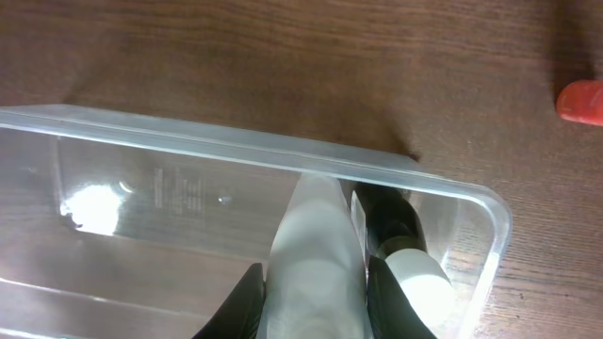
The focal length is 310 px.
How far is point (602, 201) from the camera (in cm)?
23.1
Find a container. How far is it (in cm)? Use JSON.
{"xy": [145, 198], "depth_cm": 25.8}
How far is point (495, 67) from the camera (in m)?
0.209
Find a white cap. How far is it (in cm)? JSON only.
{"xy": [419, 274], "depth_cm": 13.7}
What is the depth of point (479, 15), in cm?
20.1
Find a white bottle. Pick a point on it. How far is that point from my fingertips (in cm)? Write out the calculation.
Where the fingertips would meet: pixel (298, 280), depth ≈ 9.5 cm
White bottle: pixel (315, 306), depth ≈ 7.8 cm
Forward = object depth - fingertip depth = 7.8 - 9.5 = -1.7 cm
Right of the fingertips ≈ 0.4 cm
Down from the fingertips ≈ 0.0 cm
Total distance = √(forward² + right² + down²) = √((-1.7)² + 0.4² + 0.0²) = 1.7 cm
